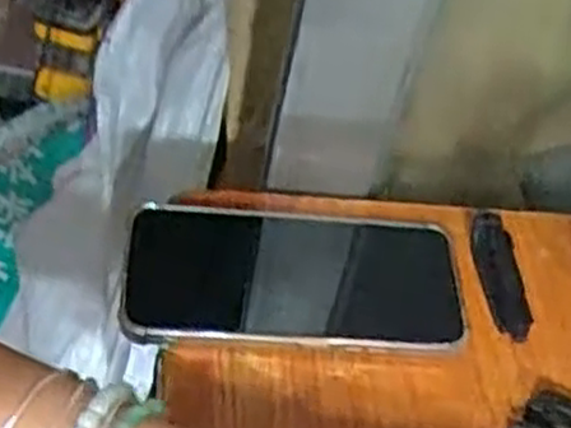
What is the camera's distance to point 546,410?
17.06 inches

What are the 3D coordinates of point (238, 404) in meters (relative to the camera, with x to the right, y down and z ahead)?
(-0.021, 0.087, 0.430)

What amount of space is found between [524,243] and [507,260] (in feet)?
0.07

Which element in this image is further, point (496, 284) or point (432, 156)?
point (432, 156)

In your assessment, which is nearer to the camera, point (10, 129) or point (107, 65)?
point (107, 65)

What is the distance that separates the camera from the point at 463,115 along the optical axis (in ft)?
2.40

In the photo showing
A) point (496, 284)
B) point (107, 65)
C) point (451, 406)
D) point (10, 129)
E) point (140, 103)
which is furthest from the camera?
point (10, 129)

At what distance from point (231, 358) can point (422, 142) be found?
34.7 centimetres

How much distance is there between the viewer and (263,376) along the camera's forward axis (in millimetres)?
437

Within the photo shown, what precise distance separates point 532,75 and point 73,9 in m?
0.64

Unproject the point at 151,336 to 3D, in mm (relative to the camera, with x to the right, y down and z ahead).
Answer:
(-62, 57, 434)

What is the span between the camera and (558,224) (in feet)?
1.74

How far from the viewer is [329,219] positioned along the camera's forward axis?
50.0 centimetres

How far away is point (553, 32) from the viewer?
2.363 ft

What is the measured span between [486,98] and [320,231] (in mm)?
289

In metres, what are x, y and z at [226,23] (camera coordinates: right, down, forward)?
(-0.042, -0.135, 0.682)

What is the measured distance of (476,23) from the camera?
2.301 ft

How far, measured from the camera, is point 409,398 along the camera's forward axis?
1.450 feet

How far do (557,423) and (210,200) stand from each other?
20.8 cm

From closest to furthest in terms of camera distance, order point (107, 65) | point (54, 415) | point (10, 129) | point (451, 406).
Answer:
point (54, 415) → point (451, 406) → point (107, 65) → point (10, 129)

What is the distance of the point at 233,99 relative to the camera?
0.71m

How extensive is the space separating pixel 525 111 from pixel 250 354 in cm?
37.3
